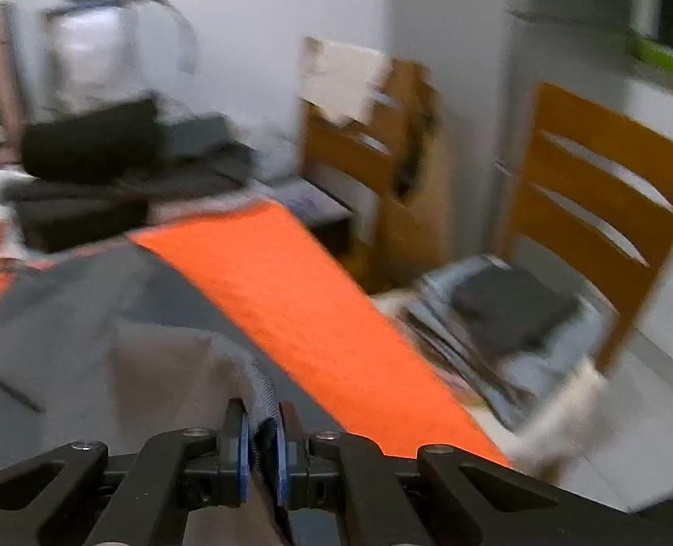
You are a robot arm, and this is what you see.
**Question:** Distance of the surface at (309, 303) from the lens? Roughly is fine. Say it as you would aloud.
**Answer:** fifty-two centimetres

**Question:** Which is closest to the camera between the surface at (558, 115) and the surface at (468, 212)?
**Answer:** the surface at (558, 115)

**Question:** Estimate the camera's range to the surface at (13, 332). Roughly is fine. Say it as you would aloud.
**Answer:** thirty-six centimetres

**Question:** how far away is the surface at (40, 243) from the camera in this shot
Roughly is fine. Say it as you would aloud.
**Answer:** fifty-nine centimetres

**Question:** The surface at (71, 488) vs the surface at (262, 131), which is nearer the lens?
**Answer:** the surface at (71, 488)

